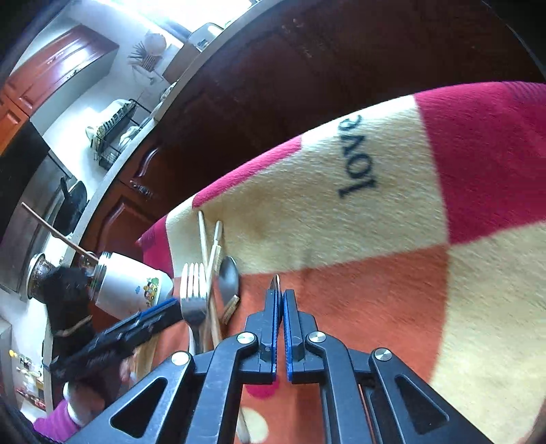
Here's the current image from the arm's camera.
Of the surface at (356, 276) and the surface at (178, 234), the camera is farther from the surface at (178, 234).
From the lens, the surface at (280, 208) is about 15.9 cm away.
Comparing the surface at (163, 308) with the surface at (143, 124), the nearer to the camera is the surface at (163, 308).
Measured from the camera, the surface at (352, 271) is 12.2 cm away.
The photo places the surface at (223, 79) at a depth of 63.4 cm.
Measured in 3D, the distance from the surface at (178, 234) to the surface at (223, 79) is 73.2 cm.
